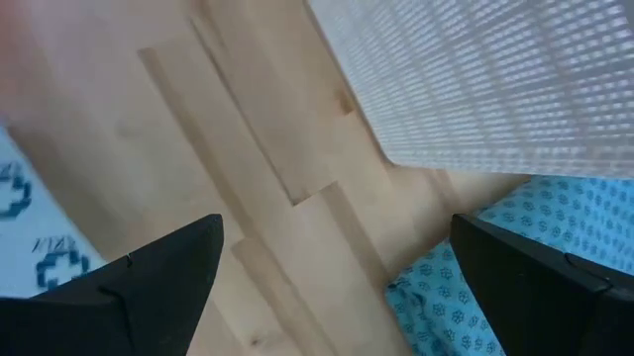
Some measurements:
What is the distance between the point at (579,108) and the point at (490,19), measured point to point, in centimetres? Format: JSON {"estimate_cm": 5.0}
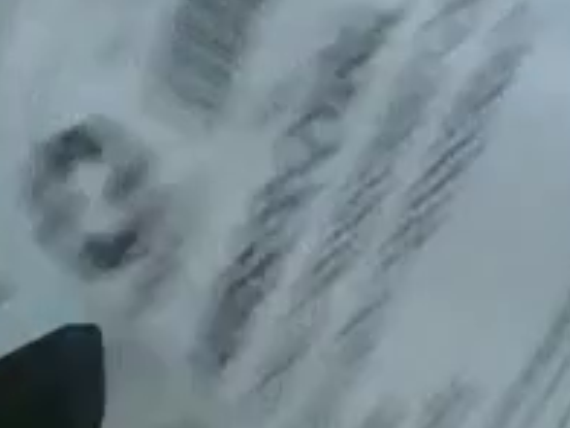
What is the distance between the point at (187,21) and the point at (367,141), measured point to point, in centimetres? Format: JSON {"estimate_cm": 2.4}
